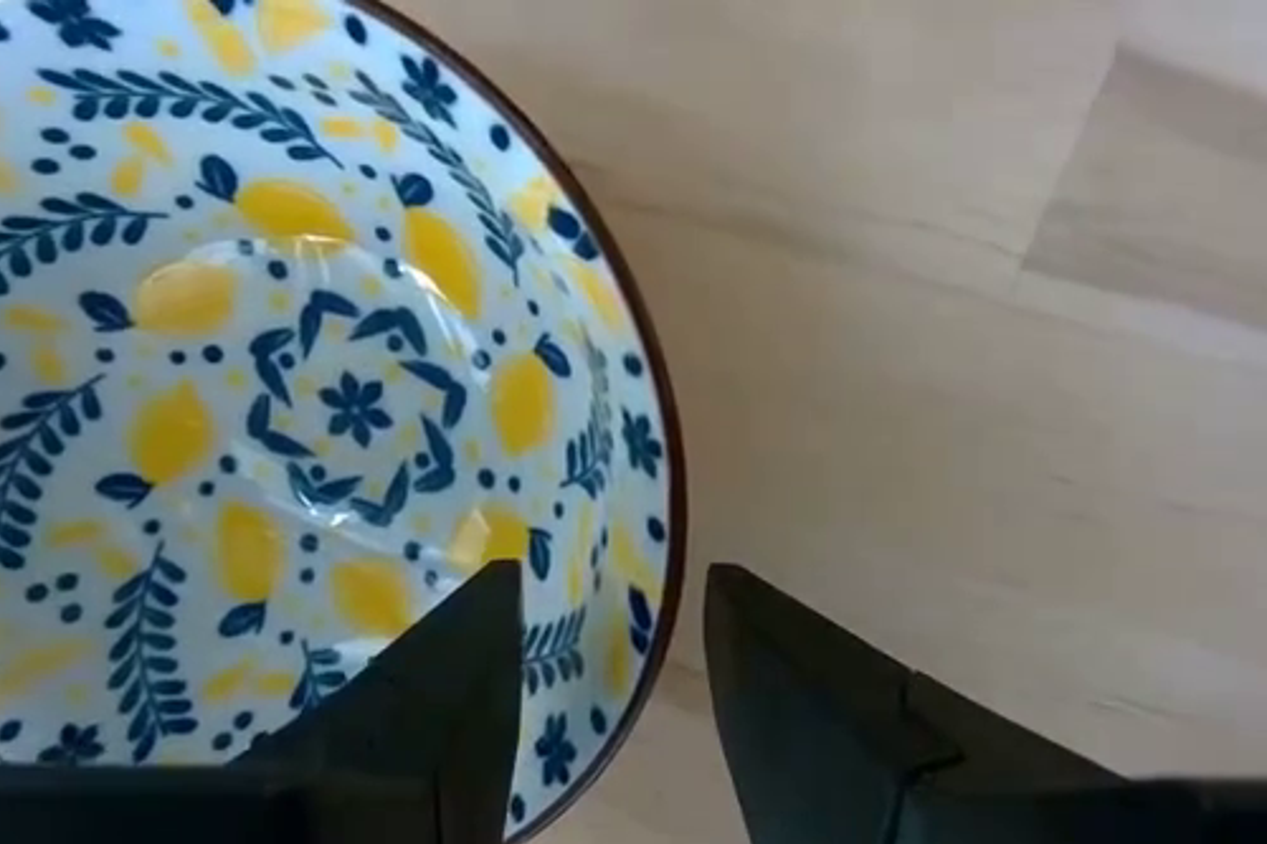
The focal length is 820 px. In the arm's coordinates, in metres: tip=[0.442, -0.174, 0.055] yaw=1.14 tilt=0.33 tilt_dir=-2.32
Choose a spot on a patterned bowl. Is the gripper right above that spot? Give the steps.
Patterned bowl: at (234, 376)
Going straight down, the gripper lands at: (629, 607)
Error right in the image ≈ -0.081 m
Error up in the image ≈ 0.025 m
Image right, in the arm's axes = (cos(yaw), sin(yaw)) = (cos(1.14), sin(1.14)) = (0.418, 0.909)
Image up, in the arm's axes = (-sin(yaw), cos(yaw)) = (-0.909, 0.418)
Move = error right · image right + error up · image up = -0.081 · (0.418, 0.909) + 0.025 · (-0.909, 0.418) = (-0.057, -0.063) m
New position = tip + move = (0.442, -0.174) + (-0.057, -0.063) = (0.385, -0.237) m
Length of the move = √((-0.057)² + (-0.063)²) = 0.085 m
Lined up (within 0.02 m)? 0.085 ≥ 0.02, so no
